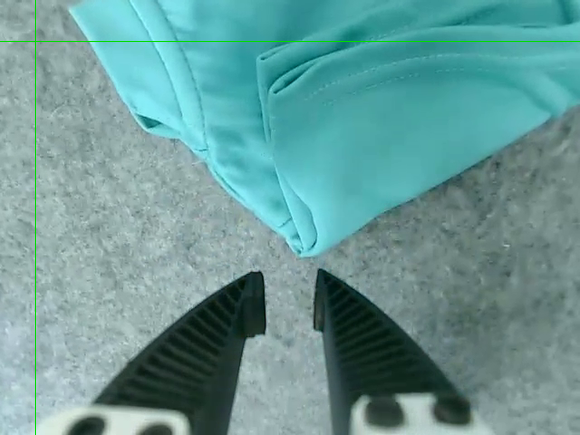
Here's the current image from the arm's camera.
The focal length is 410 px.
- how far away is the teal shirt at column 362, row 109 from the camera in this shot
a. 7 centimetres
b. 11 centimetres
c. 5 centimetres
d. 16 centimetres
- d
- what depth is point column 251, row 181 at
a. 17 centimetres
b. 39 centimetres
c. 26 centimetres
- a
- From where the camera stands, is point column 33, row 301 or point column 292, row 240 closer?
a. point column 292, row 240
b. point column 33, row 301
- a
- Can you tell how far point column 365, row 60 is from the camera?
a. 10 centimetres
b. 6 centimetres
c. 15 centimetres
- c
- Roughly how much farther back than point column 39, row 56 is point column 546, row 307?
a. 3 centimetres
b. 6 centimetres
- a
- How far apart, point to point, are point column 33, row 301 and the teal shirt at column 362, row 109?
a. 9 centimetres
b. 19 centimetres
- b
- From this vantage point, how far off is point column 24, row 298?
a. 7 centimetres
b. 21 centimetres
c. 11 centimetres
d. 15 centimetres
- b
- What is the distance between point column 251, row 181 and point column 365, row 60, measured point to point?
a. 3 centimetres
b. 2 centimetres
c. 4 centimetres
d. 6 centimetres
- d
